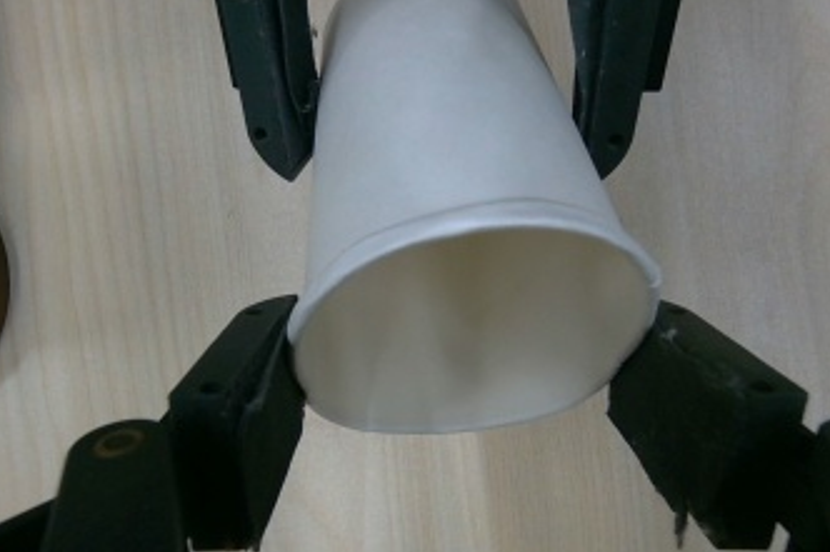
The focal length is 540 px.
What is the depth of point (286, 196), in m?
0.205
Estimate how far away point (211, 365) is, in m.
0.073
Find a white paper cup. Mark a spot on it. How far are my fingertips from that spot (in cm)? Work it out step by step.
Where the fingertips would meet: pixel (461, 328), depth ≈ 11.4 cm
White paper cup: pixel (526, 313), depth ≈ 8.4 cm
Forward = object depth − fingertip depth = 8.4 − 11.4 = -3.0 cm
Right of the fingertips ≈ 0.8 cm
Down from the fingertips ≈ -0.4 cm
Total distance = √(forward² + right² + down²) = √((-3.0)² + 0.8² + (-0.4)²) = 3.1 cm
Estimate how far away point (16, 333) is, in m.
0.218
